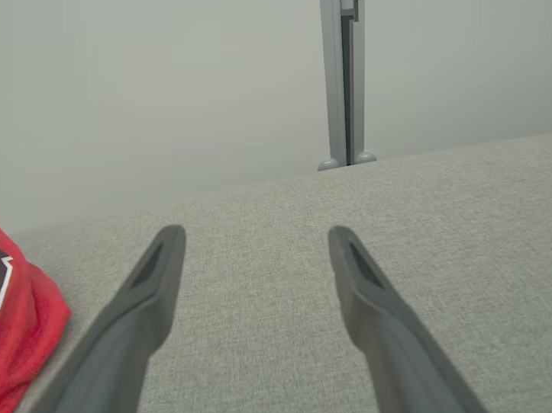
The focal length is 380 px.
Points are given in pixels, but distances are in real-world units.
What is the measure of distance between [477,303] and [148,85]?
22.32 inches

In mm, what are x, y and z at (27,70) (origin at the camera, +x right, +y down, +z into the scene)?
(-398, -218, 575)

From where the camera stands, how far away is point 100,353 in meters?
0.065

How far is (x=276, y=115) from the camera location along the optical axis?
25.46 inches

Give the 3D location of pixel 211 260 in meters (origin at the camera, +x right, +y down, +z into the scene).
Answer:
(-0.051, 0.043, 0.292)

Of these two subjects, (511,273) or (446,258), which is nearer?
(511,273)

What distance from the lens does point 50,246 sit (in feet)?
1.179

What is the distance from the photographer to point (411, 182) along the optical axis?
349mm

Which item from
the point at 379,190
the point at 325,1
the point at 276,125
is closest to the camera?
the point at 379,190

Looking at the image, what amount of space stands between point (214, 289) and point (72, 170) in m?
0.540

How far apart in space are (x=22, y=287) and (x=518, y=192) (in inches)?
14.71

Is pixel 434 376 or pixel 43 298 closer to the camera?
pixel 434 376

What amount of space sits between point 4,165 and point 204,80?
403 millimetres

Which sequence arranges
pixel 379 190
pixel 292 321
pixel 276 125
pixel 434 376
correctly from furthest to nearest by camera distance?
pixel 276 125 → pixel 379 190 → pixel 292 321 → pixel 434 376

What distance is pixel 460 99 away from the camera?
65.9 cm

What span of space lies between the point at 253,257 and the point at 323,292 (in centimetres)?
6.7

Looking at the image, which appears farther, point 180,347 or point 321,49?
point 321,49

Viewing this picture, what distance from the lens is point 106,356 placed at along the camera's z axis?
6.5 cm

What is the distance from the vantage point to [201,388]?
0.198 metres

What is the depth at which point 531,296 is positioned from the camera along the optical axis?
21.4cm

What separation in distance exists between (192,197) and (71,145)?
374 millimetres

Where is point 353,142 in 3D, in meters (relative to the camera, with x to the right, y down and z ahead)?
(0.144, -0.121, 0.700)

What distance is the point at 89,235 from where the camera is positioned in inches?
14.42
